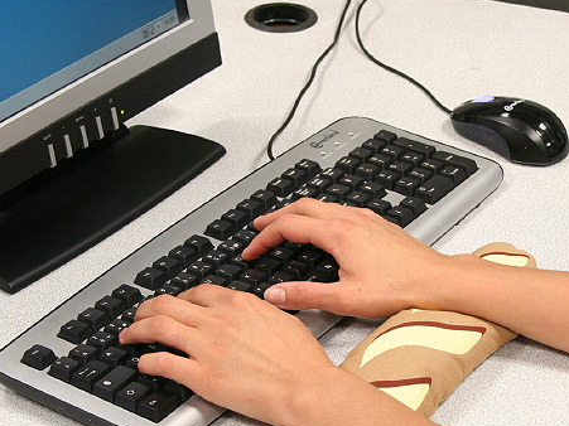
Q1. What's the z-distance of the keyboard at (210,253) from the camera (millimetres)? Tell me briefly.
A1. The camera is separated from the keyboard at (210,253) by 989 millimetres.

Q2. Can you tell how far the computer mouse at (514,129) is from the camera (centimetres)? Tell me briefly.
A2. The camera sees the computer mouse at (514,129) at a depth of 113.3 centimetres.

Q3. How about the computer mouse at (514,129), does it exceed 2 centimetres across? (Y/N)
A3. Y

